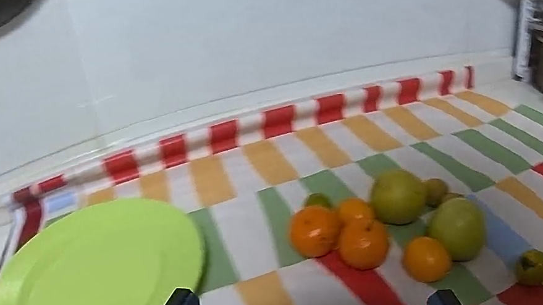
Question: Tell me how wide the orange at (425, 259) is.
A) 1.6 cm B) 3.3 cm
Answer: B

Question: How far does the camera sit from the lime-green plate?
A) 41.7 cm B) 29.6 cm
Answer: B

